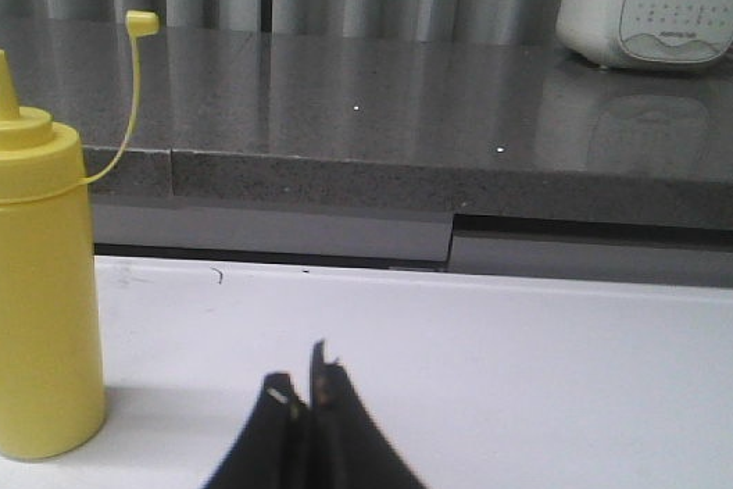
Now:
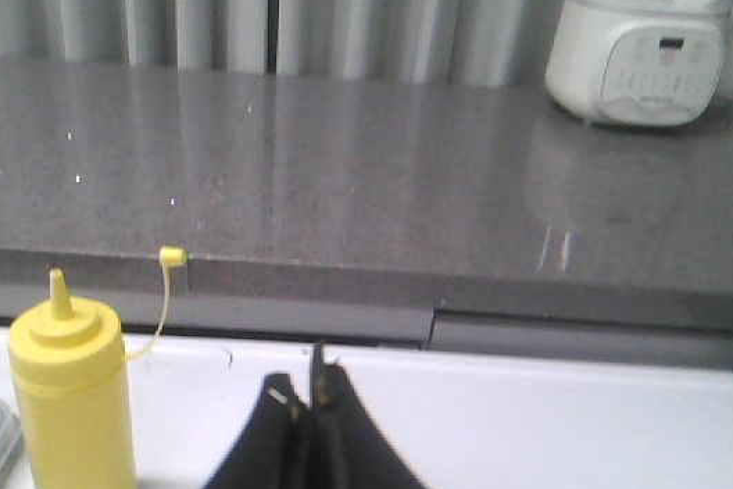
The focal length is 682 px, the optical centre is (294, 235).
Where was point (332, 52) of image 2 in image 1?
[330, 10]
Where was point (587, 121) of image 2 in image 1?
[604, 66]
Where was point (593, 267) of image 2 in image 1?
[633, 164]
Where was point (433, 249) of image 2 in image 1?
[451, 150]
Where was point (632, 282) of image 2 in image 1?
[680, 176]
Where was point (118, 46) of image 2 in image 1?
[105, 7]
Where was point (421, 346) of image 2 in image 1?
[438, 268]
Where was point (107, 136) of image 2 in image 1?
[87, 67]
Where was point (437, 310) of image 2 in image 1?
[458, 216]
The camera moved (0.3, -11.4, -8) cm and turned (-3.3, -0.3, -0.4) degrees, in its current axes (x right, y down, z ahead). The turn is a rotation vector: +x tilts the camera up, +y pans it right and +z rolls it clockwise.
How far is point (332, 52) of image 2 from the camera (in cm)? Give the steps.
In image 1: (330, 10)
Lens distortion: small
With the camera's turn undone = (330, 10) rotated by (3.3, 0.3, 0.4) degrees = (336, -34)
Disparity in y = -34 - 52 = -86 px
Pixels from centre = -34 - 235 = -269 px
Depth = (focal length · move down - pixels from centre · move ahead) / disparity = (682 · (-11.4) - (-269) · (-8)) / (-86) = (-7774.8 - 2152) / (-86) = -9926.8 / (-86) = 115.4 cm
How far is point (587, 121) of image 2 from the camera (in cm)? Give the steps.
In image 1: (604, 66)
Lens distortion: small
With the camera's turn undone = (604, 66) rotated by (3.3, 0.3, 0.4) degrees = (615, 25)
Disparity in y = 25 - 121 = -96 px
Pixels from centre = 25 - 235 = -210 px
Depth = (focal length · move down - pixels from centre · move ahead) / disparity = (682 · (-11.4) - (-210) · (-8)) / (-96) = (-7774.8 - 1680) / (-96) = -9454.8 / (-96) = 98.5 cm
